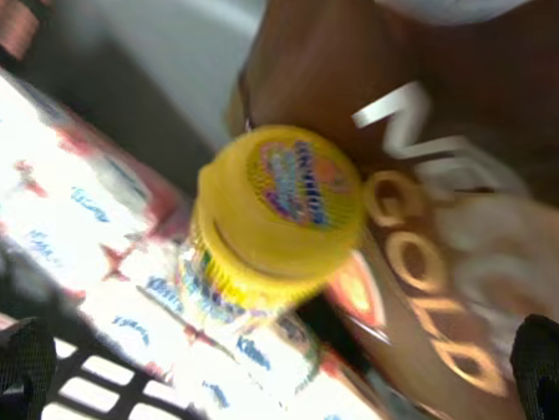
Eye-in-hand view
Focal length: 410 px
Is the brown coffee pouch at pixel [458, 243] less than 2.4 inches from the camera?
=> no
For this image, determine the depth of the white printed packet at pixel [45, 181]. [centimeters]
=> 19.5 centimeters
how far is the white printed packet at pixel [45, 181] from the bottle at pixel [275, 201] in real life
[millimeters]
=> 130 millimeters
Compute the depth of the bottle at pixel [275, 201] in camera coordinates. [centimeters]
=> 12.8 centimeters
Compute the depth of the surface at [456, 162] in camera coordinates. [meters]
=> 0.115 meters
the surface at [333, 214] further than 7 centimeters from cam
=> yes
